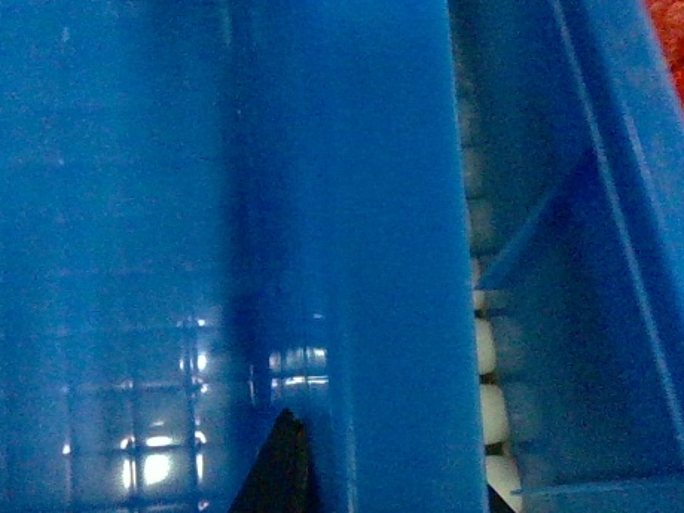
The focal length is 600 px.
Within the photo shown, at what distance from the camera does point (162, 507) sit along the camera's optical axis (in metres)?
0.203

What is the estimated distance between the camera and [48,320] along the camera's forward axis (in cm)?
21.9

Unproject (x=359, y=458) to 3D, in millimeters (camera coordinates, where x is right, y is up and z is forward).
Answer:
(2, -23, 66)

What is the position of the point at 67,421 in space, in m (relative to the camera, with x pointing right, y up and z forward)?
(-0.102, -0.061, 0.212)

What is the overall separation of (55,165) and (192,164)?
2.12 inches

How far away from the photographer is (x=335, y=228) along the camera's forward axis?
7.0cm

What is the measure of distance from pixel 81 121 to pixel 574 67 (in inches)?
7.17

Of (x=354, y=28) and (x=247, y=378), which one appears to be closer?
(x=354, y=28)

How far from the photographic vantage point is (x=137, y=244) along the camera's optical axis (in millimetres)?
231

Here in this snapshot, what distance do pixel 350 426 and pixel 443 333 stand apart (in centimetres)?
1.5

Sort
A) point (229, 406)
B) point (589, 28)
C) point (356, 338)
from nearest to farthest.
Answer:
point (356, 338), point (589, 28), point (229, 406)

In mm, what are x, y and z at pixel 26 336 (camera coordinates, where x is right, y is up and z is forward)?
(-119, -30, 216)

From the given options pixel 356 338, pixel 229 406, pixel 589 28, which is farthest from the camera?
pixel 229 406

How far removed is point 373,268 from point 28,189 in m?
0.205

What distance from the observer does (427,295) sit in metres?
0.069

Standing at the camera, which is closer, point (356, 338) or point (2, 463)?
point (356, 338)

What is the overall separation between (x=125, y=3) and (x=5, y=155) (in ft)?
0.266

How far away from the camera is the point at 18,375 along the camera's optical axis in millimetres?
212

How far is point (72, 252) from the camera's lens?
0.741 ft

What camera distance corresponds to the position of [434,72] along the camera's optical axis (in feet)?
0.242

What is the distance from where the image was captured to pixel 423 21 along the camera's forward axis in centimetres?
7.6

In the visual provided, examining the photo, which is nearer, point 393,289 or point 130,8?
point 393,289
